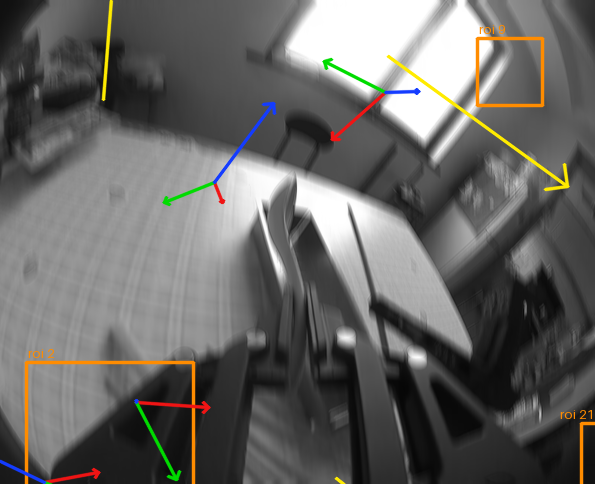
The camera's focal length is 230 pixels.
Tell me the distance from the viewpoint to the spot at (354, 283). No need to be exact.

About 0.36 meters

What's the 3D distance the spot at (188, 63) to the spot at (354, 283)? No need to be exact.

About 1.14 meters

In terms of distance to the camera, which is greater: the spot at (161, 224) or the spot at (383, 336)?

The spot at (383, 336)

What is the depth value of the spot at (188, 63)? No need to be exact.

About 0.75 meters

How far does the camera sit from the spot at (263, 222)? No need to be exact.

About 0.29 meters

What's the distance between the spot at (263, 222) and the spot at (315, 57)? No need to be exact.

About 1.19 meters

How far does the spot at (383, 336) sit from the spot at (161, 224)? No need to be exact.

About 0.35 meters

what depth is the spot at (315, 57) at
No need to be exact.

About 0.96 meters

